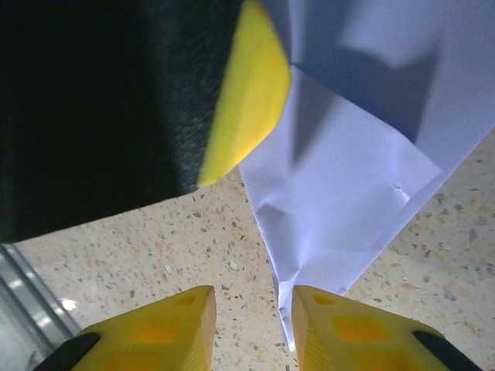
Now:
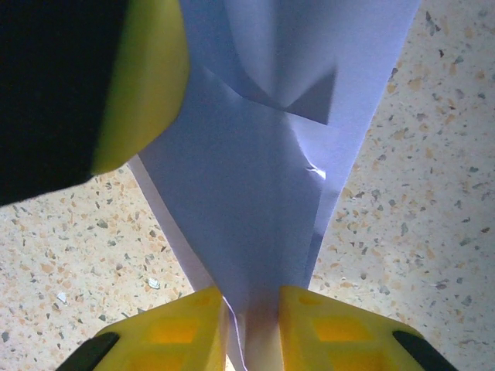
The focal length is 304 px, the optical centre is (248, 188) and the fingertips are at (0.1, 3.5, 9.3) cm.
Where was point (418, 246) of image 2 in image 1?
[490, 254]
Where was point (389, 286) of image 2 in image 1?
[456, 292]
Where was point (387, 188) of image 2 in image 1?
[453, 192]
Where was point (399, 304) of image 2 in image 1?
[468, 312]
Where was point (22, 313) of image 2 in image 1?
[142, 278]
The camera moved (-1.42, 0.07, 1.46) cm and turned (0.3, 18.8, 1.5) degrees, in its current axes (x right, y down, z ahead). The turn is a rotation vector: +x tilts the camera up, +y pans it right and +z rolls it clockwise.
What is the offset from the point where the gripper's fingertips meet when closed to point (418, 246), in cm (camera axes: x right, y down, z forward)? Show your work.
In image 1: (490, 254)
Lens distortion: small
With the camera's turn undone = (490, 254) rotated by (-0.3, -18.8, -1.5) degrees = (358, 240)
Parallax in x = 358 − 418 = -60 px
Pixels from centre = 358 − 248 = 110 px
Depth = (focal length × move right − pixels from centre × move ahead) ÷ parallax = (304 × (-1.42) − 110 × 1.46) ÷ (-60) = (-431.68 − 160.6) ÷ (-60) = -592.28 ÷ (-60) = 9.9 cm
Right of the camera = (x − centre x) × depth ÷ focal length = (418 − 248) × 9.9 ÷ 304 = 5.5 cm
Down from the camera = (y − centre y) × depth ÷ focal length = (246 − 188) × 9.9 ÷ 304 = 1.9 cm
Offset = (right, down, depth) − fingertips = (5.5, 1.9, 9.9) − (0.1, 3.5, 9.3) = (5.4, -1.6, 0.6) cm
Would closing now pinch that exact spot? no
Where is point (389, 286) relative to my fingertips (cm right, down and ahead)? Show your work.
In image 1: (456, 292)
Lens distortion: small
With the camera's turn undone = (456, 292) rotated by (-0.3, -18.8, -1.5) degrees = (335, 275)
Parallax in x = 335 − 389 = -54 px
Pixels from centre = 335 − 248 = 87 px
Depth = (focal length × move right − pixels from centre × move ahead) ÷ parallax = (304 × (-1.42) − 87 × 1.46) ÷ (-54) = (-431.68 − 127.02) ÷ (-54) = -558.7 ÷ (-54) = 10.3 cm
Right of the camera = (x − centre x) × depth ÷ focal length = (389 − 248) × 10.3 ÷ 304 = 4.8 cm
Down from the camera = (y − centre y) × depth ÷ focal length = (286 − 188) × 10.3 ÷ 304 = 3.3 cm
Offset = (right, down, depth) − fingertips = (4.8, 3.3, 10.3) − (0.1, 3.5, 9.3) = (4.7, -0.2, 1.0) cm
Would closing now pinch that exact spot? maybe
